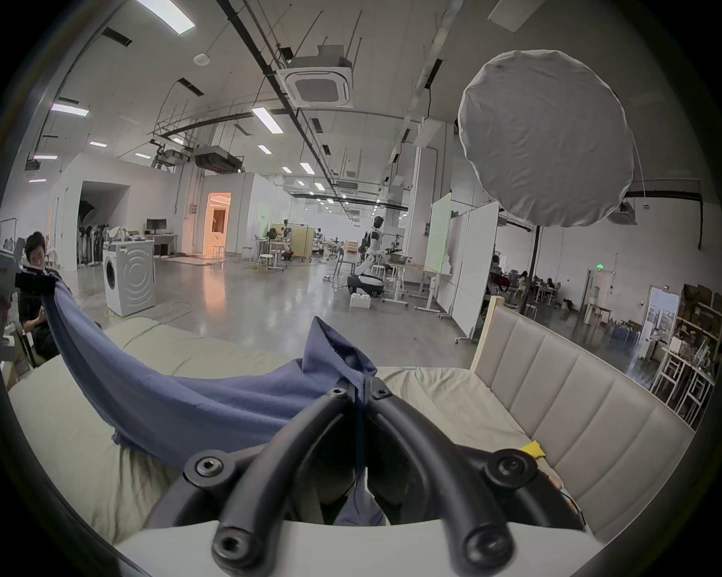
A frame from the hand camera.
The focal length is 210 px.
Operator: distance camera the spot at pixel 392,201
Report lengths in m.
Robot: 7.021 m.
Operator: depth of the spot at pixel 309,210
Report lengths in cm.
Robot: 704.8 cm.
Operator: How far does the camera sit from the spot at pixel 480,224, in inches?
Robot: 99.8 in.
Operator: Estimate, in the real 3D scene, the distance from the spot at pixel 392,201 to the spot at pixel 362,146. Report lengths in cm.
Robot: 225.9 cm.
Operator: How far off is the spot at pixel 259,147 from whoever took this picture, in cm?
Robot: 588.8 cm.
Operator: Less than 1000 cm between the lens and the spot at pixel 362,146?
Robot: Yes.
